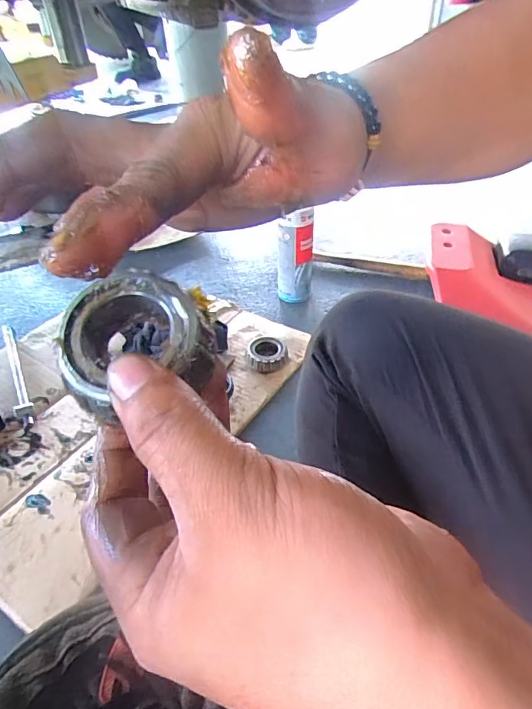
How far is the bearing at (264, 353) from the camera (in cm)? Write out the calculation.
Opposite edges: (245, 355), (288, 355)
Physical size ≈ 7.1 cm
Size in the image = 288 - 245 = 43 px
Focal length ≈ 470 px
Distance from the camera = focal length * physical size / size in the image = 470 * 7.1 / 43 = 77.6 cm
